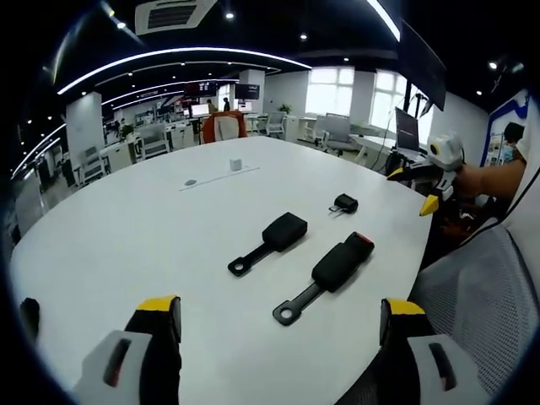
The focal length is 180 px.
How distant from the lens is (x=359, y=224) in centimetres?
37.5

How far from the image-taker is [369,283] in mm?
242

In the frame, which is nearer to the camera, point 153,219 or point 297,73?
point 153,219

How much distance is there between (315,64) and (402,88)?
2568mm

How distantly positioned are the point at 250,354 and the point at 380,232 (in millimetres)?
347

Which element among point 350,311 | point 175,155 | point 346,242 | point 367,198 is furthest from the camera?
point 175,155

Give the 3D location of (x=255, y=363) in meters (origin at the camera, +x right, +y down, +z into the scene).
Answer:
(-0.024, 0.159, 0.142)

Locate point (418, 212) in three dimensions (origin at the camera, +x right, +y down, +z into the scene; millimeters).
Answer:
(461, -9, 451)

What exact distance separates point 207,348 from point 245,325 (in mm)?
56

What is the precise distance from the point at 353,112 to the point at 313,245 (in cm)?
465.5

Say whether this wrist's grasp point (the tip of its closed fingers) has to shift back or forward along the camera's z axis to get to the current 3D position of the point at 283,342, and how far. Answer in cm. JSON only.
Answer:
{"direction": "forward", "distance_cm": 5.1}

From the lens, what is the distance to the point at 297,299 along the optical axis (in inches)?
8.45

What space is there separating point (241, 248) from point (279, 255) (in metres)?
0.064

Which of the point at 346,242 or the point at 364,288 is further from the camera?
the point at 346,242

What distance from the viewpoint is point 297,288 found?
23.3cm

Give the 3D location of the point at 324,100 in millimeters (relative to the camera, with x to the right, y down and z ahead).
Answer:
(1295, -3165, 4115)

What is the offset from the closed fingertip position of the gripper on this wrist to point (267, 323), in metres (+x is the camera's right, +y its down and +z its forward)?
(-0.015, 0.071, 0.070)

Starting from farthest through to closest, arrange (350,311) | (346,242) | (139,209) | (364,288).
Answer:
(139,209)
(346,242)
(364,288)
(350,311)

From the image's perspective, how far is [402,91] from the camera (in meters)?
2.666

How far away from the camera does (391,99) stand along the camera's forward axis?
2939 mm

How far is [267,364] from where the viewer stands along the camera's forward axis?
141mm

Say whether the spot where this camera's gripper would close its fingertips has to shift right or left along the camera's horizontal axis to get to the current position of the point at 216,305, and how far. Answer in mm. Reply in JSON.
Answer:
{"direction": "left", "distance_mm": 82}

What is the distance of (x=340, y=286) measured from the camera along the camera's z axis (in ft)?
0.753

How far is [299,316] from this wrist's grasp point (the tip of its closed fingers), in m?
0.109

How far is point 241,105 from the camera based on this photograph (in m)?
4.295

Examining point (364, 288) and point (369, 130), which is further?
point (369, 130)

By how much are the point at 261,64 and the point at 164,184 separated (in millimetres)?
5992
